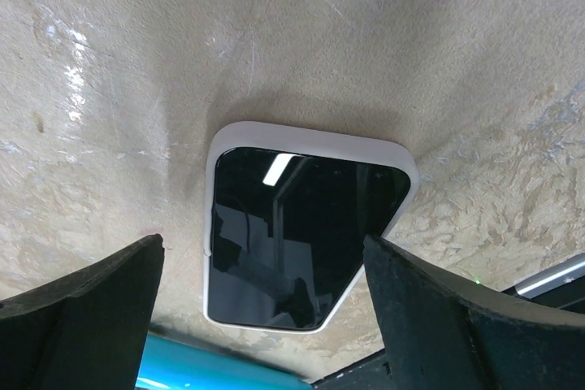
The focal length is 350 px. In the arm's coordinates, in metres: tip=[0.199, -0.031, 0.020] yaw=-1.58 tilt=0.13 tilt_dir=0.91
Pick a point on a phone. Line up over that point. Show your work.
Phone: at (310, 188)
Going straight down, the gripper lands at: (263, 245)
Offset right in the picture: about 0.018 m
Offset up in the picture: about 0.035 m
Picture right, in the arm's axes = (cos(yaw), sin(yaw)) = (cos(-1.58), sin(-1.58)) = (-0.009, -1.000)
Picture up, in the arm's axes = (-sin(yaw), cos(yaw)) = (1.000, -0.009)
Move = offset right * picture right + offset up * picture up = 0.018 * (-0.009, -1.000) + 0.035 * (1.000, -0.009) = (0.035, -0.018) m
Goal = tip + move = (0.199, -0.031) + (0.035, -0.018) = (0.234, -0.049) m
Length of the move = sqrt(0.035^2 + (-0.018)^2) = 0.039 m
Lined up before the move (within 0.02 m)? 0.039 >= 0.02, so no
